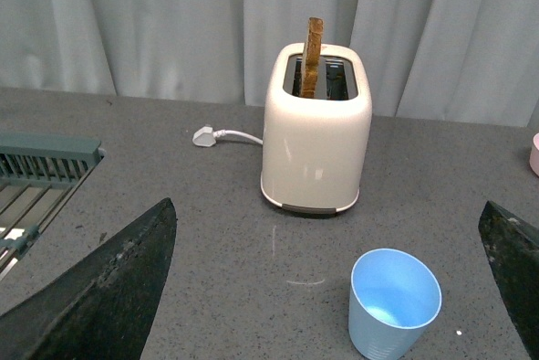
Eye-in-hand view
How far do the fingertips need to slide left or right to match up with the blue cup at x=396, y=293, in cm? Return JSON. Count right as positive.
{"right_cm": 9.3}

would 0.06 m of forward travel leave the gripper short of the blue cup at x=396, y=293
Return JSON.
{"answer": true}

